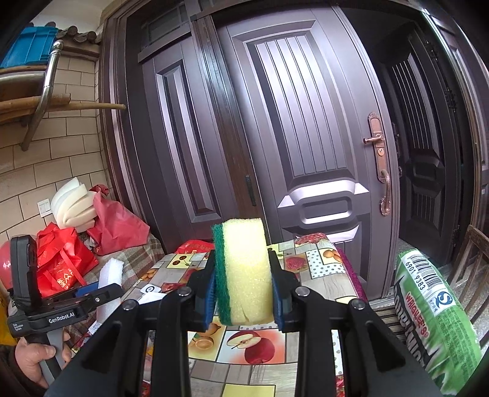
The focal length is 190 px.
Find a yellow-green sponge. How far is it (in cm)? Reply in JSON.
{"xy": [248, 276], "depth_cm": 8.2}
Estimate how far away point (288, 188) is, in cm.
96.0
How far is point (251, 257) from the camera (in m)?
0.09
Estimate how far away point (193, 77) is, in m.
0.87
